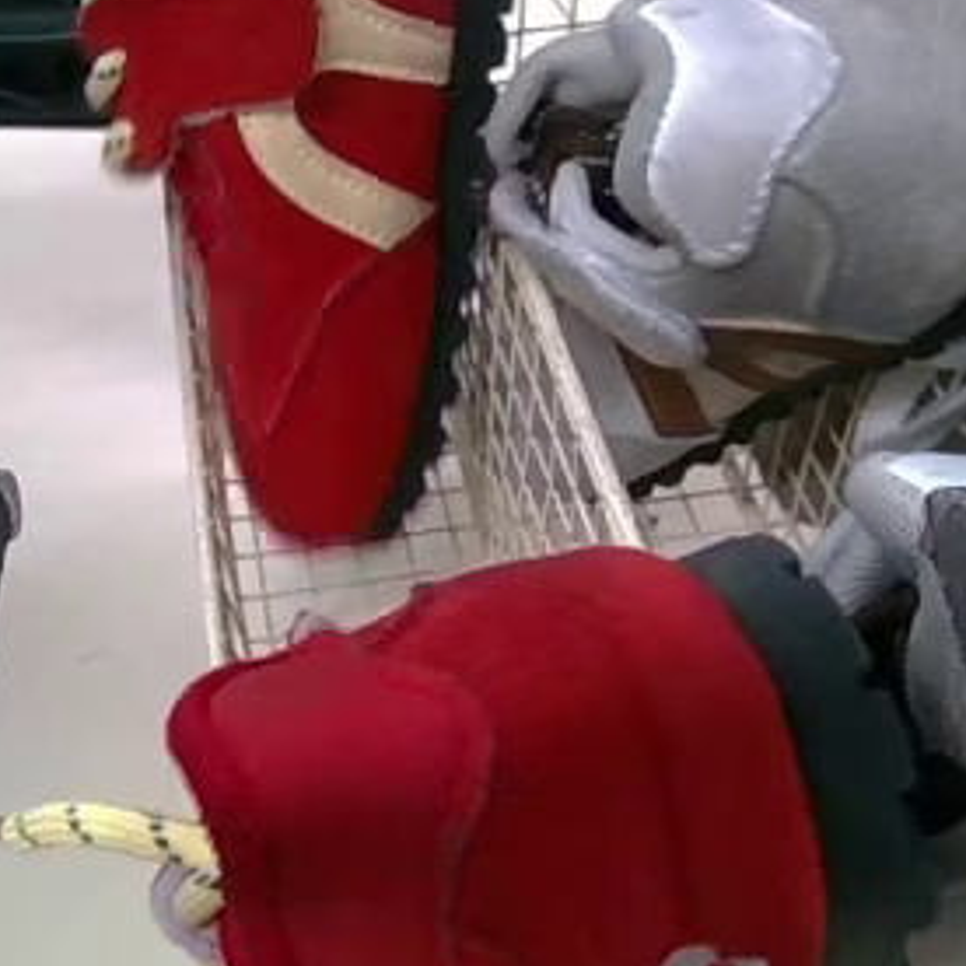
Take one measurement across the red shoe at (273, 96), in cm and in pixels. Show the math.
Physical size ~ 6.6 cm
Endpoints: (96, 86), (483, 109)
Size in the image = sqrt((483 - 96)**2 + (109 - 86)**2) = 388 px
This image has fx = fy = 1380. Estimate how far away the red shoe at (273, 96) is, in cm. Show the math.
Depth = focal length * physical size / size in the image = 1380 * 6.6 / 388 = 23.5 cm
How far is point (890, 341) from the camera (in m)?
0.22
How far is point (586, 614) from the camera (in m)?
0.14
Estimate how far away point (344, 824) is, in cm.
12.3
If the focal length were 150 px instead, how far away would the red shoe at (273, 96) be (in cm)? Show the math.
Depth = focal length * physical size / size in the image = 150 * 6.6 / 388 = 2.6 cm
